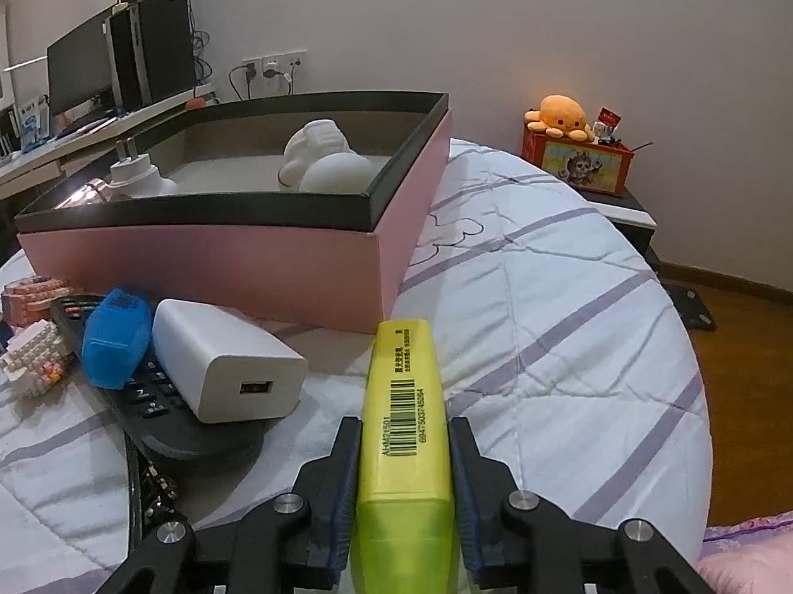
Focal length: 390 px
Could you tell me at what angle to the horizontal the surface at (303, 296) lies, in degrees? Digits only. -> 89
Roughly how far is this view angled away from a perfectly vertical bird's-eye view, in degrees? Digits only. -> 52
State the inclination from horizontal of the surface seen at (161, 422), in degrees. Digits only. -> 22
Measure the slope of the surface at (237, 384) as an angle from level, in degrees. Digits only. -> 81
